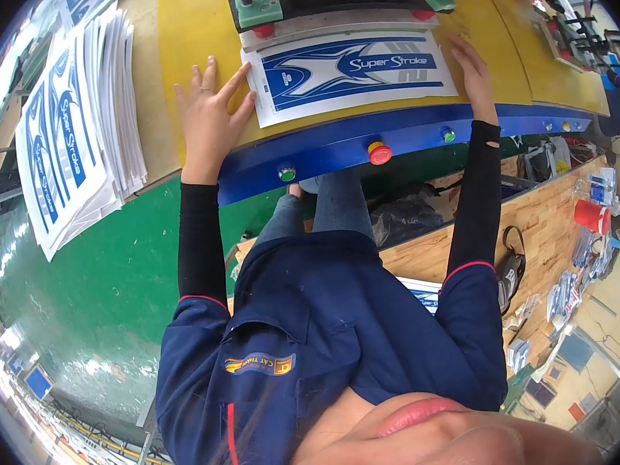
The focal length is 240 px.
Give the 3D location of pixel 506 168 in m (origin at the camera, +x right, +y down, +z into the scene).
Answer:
(1.294, -0.430, 1.139)

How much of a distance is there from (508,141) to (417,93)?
1.725 m

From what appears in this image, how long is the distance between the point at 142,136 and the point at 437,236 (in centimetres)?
79.3

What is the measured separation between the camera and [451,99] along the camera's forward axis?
0.298m

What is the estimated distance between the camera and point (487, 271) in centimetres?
26.4

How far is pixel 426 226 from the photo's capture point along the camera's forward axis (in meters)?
0.994

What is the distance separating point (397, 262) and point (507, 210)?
49.3cm

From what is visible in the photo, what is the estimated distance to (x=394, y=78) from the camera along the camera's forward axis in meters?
0.285

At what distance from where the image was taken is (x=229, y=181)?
0.382 meters

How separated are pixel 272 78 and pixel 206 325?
0.339m

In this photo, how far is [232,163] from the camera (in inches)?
14.20

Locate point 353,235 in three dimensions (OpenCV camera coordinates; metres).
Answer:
(0.109, 0.007, 0.593)

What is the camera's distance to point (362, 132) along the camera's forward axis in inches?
13.48

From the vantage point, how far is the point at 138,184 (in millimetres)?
288

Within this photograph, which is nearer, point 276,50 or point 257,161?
point 276,50

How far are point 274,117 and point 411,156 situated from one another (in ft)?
4.562

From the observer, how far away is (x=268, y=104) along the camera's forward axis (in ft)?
0.956

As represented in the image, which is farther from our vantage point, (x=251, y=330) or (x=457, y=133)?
(x=457, y=133)

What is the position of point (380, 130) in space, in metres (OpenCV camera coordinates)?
(0.111, -0.162, 0.342)

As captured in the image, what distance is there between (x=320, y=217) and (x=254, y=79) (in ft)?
1.381
